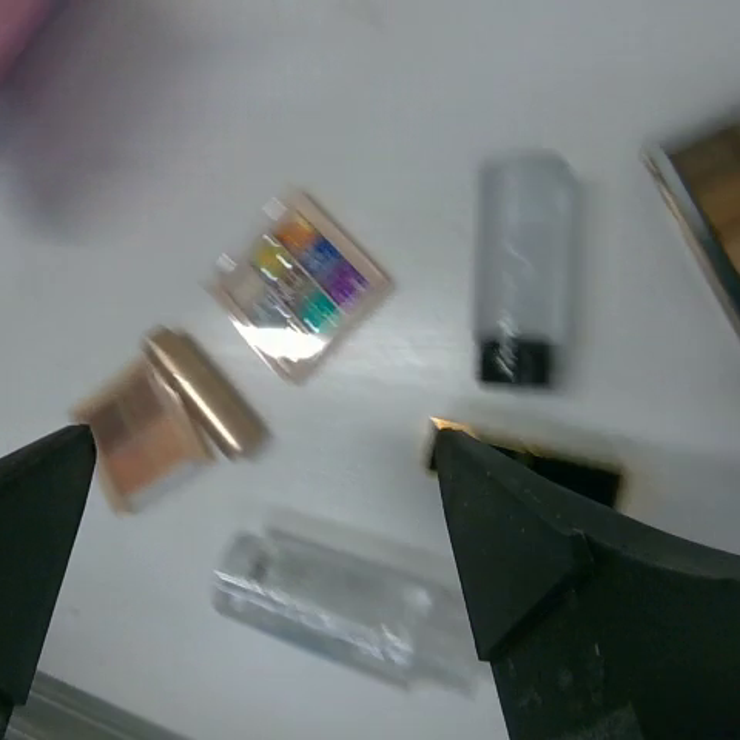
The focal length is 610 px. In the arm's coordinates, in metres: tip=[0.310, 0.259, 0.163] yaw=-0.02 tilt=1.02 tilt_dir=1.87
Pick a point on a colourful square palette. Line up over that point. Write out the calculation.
Colourful square palette: at (304, 284)
Spot straight below the gripper: (419, 427)
Gap right in the image ≈ -0.056 m
Gap up in the image ≈ 0.070 m
Image right, in the arm's axes = (cos(yaw), sin(yaw)) = (cos(-0.02), sin(-0.02)) = (1.000, -0.020)
Image up, in the arm's axes = (-sin(yaw), cos(yaw)) = (0.020, 1.000)
Move = gap right × image right + gap up × image up = -0.056 × (1.000, -0.020) + 0.070 × (0.020, 1.000) = (-0.055, 0.071) m
Goal = tip + move = (0.310, 0.259) + (-0.055, 0.071) = (0.255, 0.330) m
Length of the move = √((-0.055)² + 0.071²) = 0.090 m
Lined up before moving (within 0.02 m)? 0.090 ≥ 0.02, so no
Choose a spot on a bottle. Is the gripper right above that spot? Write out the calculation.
Bottle: at (529, 188)
Spot straight below the gripper: (419, 427)
Gap right in the image ≈ 0.052 m
Gap up in the image ≈ 0.095 m
Image right, in the arm's axes = (cos(yaw), sin(yaw)) = (cos(-0.02), sin(-0.02)) = (1.000, -0.020)
Image up, in the arm's axes = (-sin(yaw), cos(yaw)) = (0.020, 1.000)
Move = gap right × image right + gap up × image up = 0.052 × (1.000, -0.020) + 0.095 × (0.020, 1.000) = (0.054, 0.094) m
Goal = tip + move = (0.310, 0.259) + (0.054, 0.094) = (0.364, 0.353) m
Length of the move = √(0.054² + 0.094²) = 0.108 m
Lined up (within 0.02 m)? 0.108 ≥ 0.02, so no
